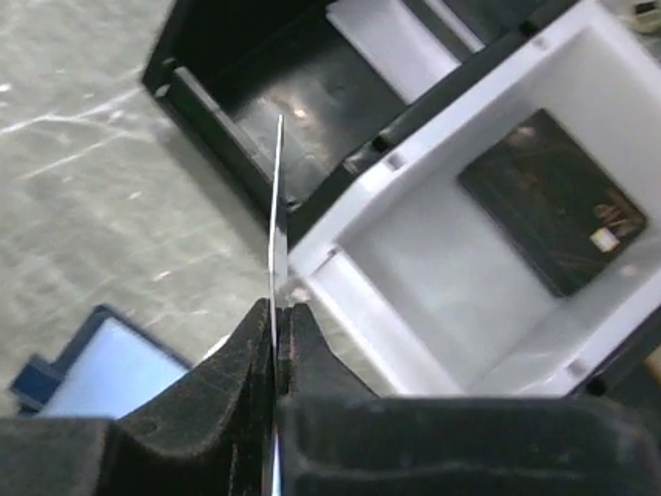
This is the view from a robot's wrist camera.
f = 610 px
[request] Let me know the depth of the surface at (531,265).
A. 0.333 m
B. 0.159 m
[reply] A
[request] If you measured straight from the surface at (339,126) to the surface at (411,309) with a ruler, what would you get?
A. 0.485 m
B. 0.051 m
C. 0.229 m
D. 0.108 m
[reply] D
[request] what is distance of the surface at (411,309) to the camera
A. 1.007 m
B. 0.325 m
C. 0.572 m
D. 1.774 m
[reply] B
